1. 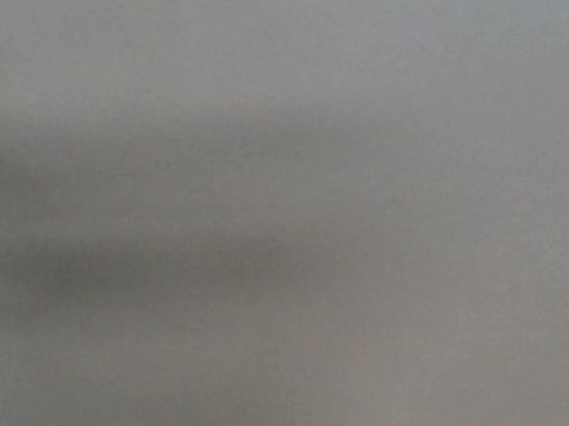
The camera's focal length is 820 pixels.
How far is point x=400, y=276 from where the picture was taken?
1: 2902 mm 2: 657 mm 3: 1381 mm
2
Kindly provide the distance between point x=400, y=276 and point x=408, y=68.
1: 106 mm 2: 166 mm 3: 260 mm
2
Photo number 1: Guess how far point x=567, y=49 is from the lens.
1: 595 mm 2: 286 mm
1
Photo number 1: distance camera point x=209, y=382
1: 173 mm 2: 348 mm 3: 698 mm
3
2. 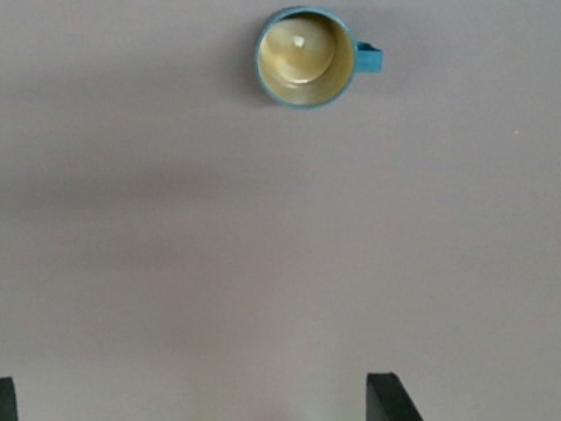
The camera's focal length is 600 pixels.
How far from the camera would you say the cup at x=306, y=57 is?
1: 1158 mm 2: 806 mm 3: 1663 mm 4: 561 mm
4
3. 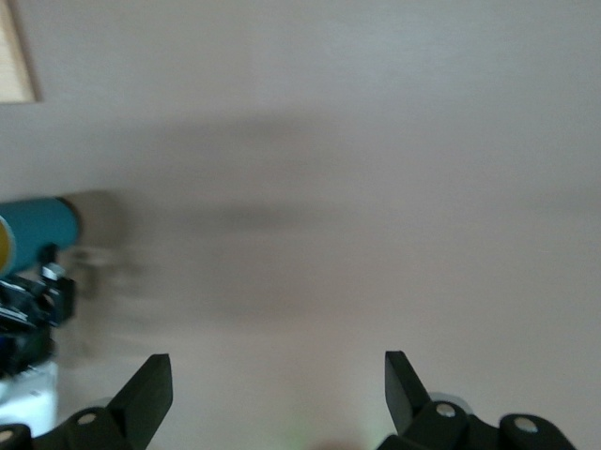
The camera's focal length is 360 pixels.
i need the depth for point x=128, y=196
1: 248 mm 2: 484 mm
2
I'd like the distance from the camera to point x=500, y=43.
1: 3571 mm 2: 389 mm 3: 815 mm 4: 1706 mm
2
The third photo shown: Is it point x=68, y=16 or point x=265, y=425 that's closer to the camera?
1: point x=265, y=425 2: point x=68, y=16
2
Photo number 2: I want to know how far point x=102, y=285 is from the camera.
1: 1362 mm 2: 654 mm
2
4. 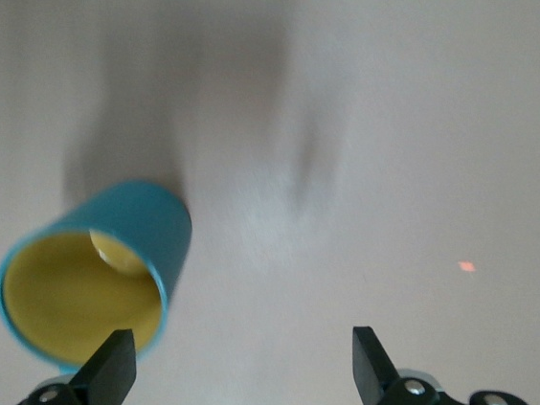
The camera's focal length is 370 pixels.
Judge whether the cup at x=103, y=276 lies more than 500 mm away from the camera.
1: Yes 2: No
2
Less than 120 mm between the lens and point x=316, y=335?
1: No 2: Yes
1
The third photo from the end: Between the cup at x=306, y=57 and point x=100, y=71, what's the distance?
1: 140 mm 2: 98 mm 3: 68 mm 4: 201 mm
4
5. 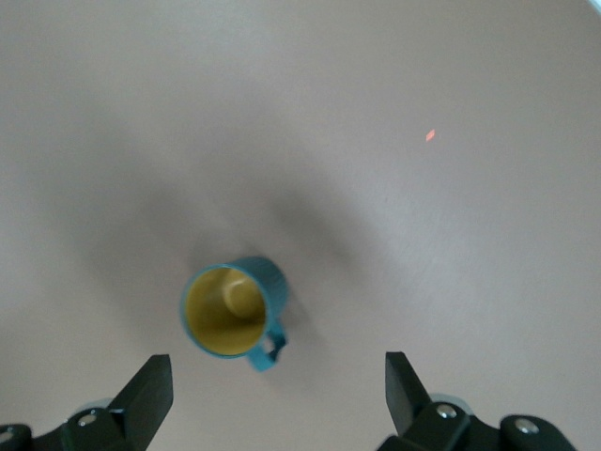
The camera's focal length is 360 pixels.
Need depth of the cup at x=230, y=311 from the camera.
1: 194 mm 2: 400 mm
2
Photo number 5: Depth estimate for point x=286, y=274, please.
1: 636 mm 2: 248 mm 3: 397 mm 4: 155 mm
3
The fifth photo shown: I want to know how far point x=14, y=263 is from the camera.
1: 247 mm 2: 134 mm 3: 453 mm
3
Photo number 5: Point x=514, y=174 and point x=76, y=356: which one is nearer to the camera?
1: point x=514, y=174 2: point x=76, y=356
1
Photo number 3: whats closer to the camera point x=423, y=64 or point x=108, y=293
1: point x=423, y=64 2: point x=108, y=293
1
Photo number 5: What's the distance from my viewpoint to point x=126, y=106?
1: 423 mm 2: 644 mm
1
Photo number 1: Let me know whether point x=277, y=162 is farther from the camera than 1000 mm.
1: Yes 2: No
2
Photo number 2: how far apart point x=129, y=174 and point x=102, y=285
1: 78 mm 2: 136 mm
2
